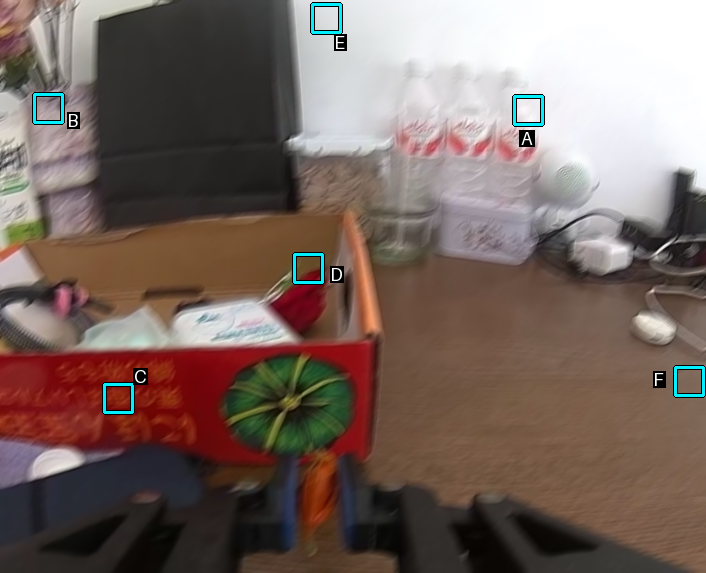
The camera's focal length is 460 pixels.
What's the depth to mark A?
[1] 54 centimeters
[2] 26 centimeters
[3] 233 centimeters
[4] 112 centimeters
1
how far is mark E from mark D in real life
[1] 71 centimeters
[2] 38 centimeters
2
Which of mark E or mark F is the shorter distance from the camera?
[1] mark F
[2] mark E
1
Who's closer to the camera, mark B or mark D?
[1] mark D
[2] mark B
1
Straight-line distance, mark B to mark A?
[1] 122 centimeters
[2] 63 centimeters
2
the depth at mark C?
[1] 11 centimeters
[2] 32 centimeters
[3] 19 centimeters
3
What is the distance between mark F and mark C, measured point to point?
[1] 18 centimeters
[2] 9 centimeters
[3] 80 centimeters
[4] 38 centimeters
4
